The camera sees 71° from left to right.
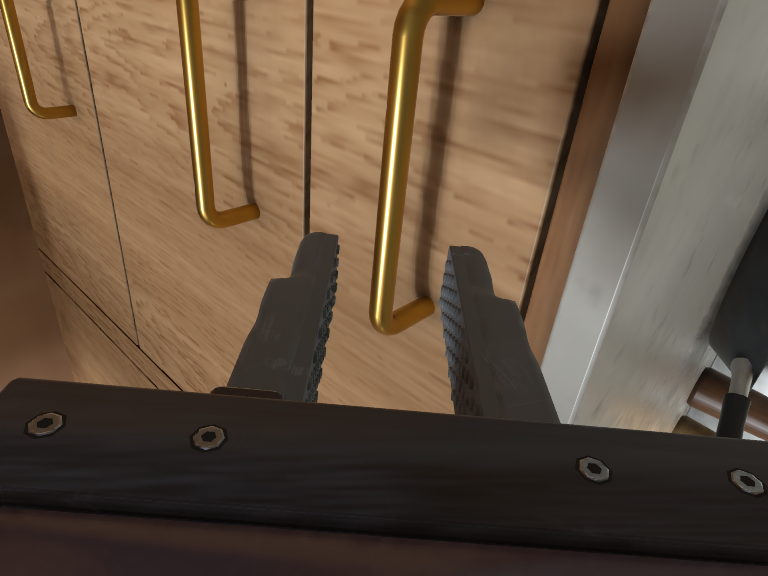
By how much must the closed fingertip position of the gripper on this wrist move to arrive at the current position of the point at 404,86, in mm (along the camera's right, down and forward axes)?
(5, -66, 30)

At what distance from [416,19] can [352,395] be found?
0.237 meters

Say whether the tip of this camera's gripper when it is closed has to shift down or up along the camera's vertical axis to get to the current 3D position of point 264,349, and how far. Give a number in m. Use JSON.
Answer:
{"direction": "down", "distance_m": 0.018}

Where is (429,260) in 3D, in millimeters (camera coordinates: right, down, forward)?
(23, -14, 268)

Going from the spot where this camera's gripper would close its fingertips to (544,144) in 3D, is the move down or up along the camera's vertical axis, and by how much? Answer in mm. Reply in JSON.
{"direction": "up", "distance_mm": 49}

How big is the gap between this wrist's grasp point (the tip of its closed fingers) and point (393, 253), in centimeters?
6.6

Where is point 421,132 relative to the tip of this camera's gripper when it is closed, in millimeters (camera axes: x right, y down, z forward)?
(15, -65, 81)

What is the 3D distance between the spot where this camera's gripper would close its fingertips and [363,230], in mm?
133

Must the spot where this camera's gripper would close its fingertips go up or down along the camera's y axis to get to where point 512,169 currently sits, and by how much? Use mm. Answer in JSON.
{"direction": "up", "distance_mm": 42}

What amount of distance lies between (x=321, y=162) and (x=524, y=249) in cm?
13.0

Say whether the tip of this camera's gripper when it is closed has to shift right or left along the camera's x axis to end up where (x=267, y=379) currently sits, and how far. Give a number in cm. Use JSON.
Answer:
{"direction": "left", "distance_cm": 2.3}

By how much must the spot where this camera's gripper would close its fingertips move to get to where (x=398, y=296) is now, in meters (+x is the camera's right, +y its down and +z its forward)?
(0.006, 0.010, 0.128)

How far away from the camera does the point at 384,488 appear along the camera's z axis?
0.215 feet

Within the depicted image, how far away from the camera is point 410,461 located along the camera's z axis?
0.070m

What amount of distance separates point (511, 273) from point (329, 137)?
0.407ft

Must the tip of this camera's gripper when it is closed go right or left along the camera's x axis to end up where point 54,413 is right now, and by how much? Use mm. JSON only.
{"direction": "left", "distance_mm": 45}

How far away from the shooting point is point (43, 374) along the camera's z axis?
3.306 ft

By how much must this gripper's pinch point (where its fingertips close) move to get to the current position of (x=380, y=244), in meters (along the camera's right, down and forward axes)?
(-0.004, -0.012, 0.063)

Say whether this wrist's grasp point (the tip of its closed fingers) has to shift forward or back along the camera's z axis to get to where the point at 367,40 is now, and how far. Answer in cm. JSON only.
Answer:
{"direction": "forward", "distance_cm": 8.6}

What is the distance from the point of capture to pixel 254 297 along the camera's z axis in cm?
40.2
